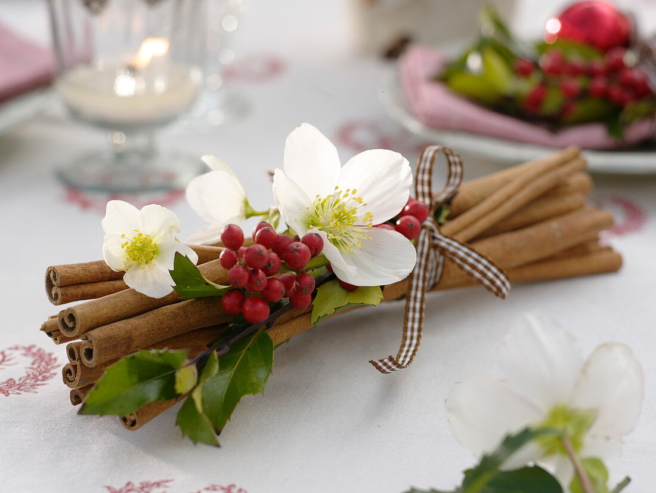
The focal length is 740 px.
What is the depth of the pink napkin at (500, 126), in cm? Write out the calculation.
Opposite edges: (397, 62), (644, 139)
True span ≈ 26.8 cm
Span in pixels = √((644 − 397)² + (139 − 62)²) = 259 px
Depth = focal length × true span ÷ span in pixels = 740 × 26.8 ÷ 259 = 76.6 cm
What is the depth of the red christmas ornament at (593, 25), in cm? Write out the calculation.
Opposite edges: (555, 18), (630, 39)
True span ≈ 9.7 cm
Span in pixels = √((630 − 555)² + (39 − 18)²) = 78 px
Depth = focal length × true span ÷ span in pixels = 740 × 9.7 ÷ 78 = 92.0 cm
